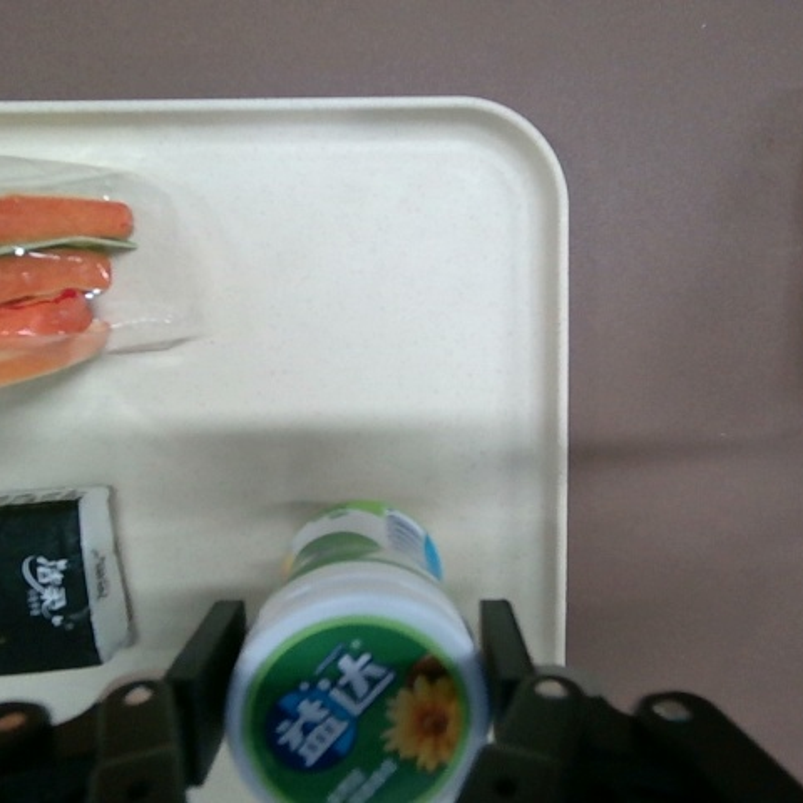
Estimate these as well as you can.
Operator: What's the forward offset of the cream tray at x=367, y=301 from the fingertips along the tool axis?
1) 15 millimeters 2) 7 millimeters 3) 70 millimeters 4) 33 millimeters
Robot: 3
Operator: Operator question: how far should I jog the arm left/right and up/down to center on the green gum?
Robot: 1 millimeter left and 4 millimeters down
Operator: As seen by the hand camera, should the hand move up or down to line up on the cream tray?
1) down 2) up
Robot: 2
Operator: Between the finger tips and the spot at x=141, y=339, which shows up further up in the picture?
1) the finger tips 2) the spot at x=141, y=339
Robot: 2
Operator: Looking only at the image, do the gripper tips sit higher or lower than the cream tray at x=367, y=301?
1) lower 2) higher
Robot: 1
